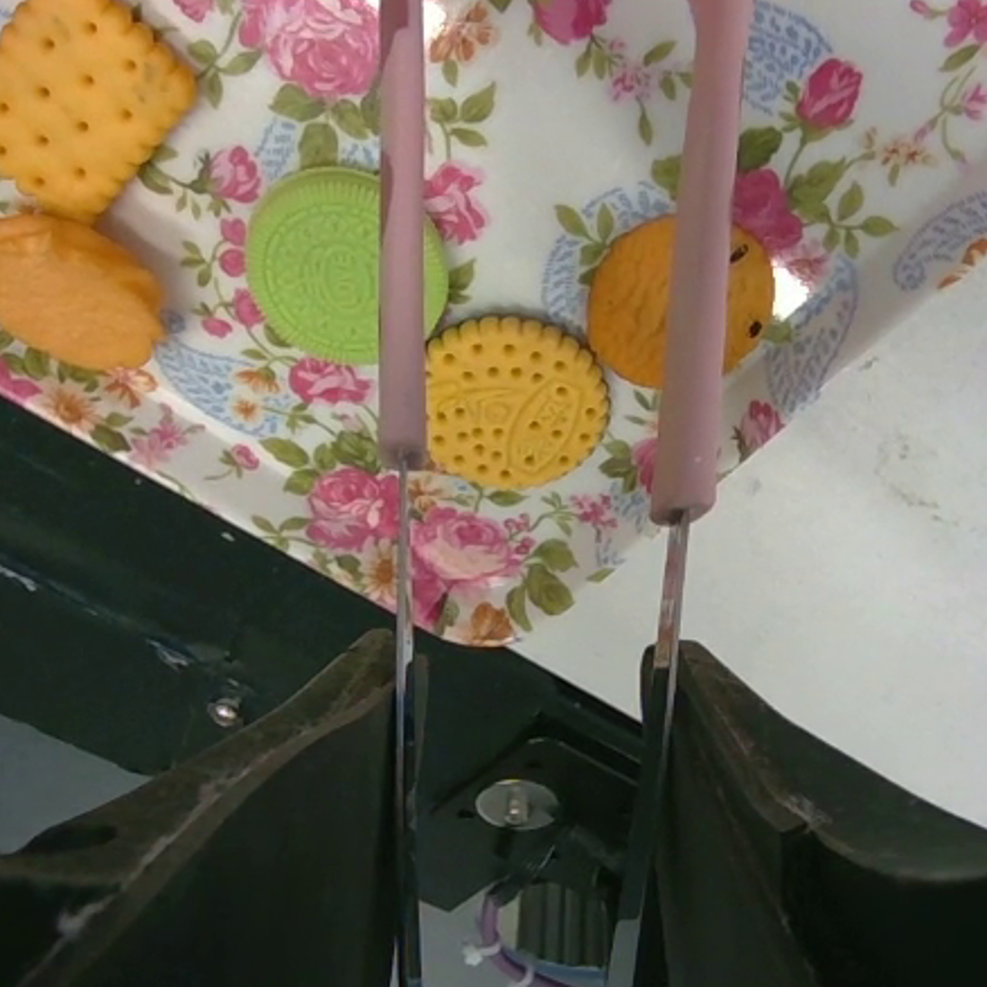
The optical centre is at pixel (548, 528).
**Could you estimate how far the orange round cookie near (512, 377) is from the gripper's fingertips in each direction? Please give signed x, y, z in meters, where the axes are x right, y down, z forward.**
[-0.006, -0.053, 0.080]

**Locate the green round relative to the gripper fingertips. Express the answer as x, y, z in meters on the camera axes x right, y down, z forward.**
[-0.046, -0.083, 0.055]

